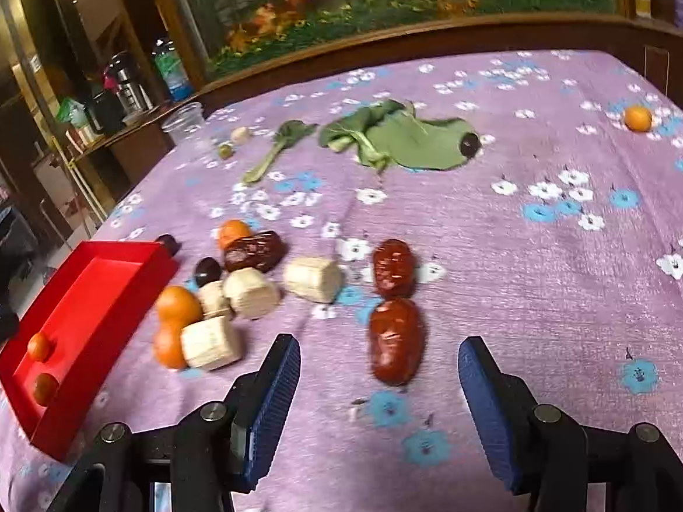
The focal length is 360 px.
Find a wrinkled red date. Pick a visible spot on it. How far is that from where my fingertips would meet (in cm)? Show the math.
Where the fingertips would meet: pixel (380, 347), depth ≈ 12.9 cm
Wrinkled red date: pixel (397, 335), depth ≈ 18.1 cm
Forward = object depth - fingertip depth = 18.1 - 12.9 = 5.2 cm
Right of the fingertips ≈ 0.9 cm
Down from the fingertips ≈ 0.8 cm
Distance = sqrt(forward^2 + right^2 + down^2) = sqrt(5.2^2 + 0.9^2 + 0.8^2) = 5.3 cm
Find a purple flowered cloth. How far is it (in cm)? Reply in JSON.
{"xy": [620, 271], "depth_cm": 19.6}
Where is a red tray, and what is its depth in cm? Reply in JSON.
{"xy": [95, 300], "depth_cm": 32.2}
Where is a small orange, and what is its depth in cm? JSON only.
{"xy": [637, 116], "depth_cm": 29.4}
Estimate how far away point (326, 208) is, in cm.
32.1
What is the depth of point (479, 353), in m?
0.096
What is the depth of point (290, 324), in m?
0.234
